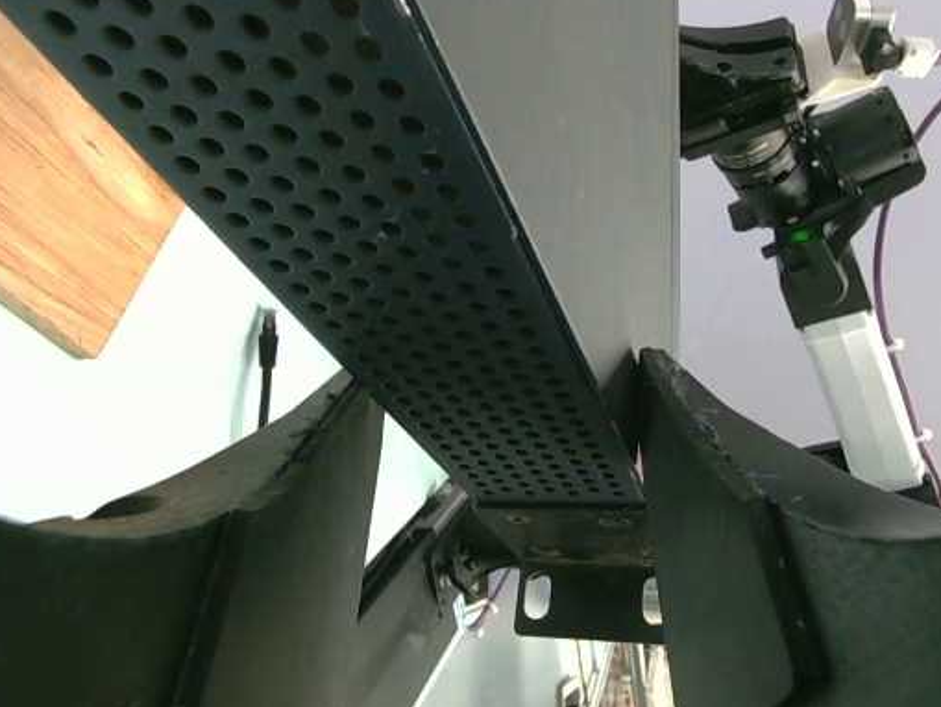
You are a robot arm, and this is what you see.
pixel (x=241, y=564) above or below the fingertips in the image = below
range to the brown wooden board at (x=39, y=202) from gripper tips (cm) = 29.7
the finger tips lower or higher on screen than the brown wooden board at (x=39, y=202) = lower
